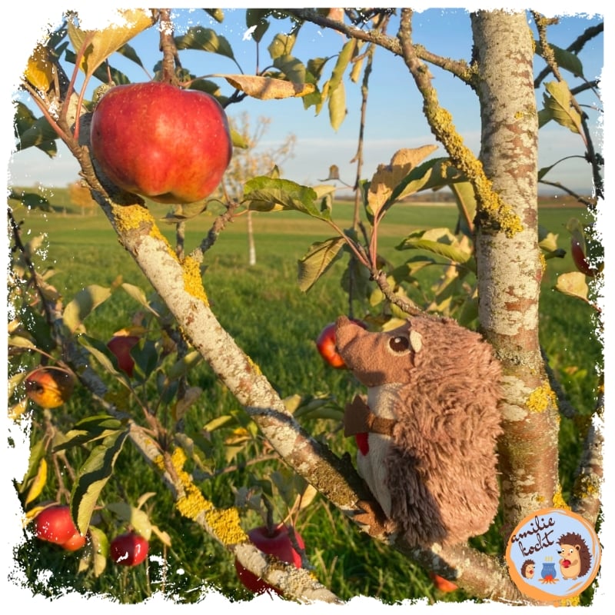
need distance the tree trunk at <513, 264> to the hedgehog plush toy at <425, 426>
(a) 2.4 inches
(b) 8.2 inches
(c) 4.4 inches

c

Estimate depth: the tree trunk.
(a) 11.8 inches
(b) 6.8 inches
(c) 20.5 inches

c

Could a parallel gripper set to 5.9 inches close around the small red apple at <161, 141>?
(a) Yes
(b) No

a

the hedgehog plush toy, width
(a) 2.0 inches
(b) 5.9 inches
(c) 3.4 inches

c

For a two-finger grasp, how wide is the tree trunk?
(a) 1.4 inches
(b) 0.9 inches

a

